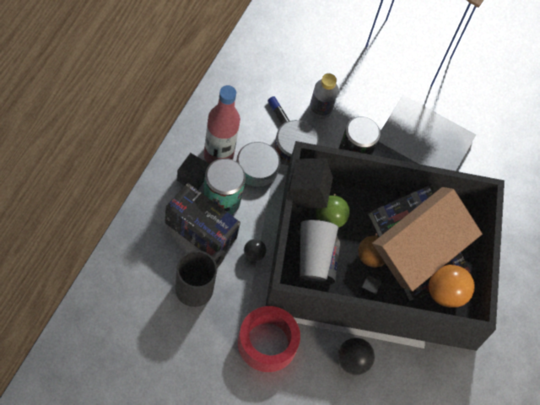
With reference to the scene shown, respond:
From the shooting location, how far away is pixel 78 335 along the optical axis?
75.97 inches

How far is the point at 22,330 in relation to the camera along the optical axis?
2585 mm

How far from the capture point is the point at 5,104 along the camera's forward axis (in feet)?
9.32

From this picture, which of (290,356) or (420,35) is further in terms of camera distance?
(420,35)

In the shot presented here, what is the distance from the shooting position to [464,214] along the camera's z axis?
6.358 ft

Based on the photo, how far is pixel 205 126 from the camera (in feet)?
7.03

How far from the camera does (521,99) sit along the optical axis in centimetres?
225.6

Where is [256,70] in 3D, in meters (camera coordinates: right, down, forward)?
(-0.027, -0.270, 2.213)

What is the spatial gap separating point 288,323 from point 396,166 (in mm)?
360

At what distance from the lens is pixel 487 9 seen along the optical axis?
2.35 m

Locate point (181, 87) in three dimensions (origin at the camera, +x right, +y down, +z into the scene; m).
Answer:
(-0.239, -0.312, 2.925)

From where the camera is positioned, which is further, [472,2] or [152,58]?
[152,58]

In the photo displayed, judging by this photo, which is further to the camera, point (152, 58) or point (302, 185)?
point (152, 58)

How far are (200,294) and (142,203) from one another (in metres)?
0.24

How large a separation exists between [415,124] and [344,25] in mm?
282

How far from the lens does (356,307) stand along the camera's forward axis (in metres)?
1.90

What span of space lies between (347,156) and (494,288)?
36.0 centimetres

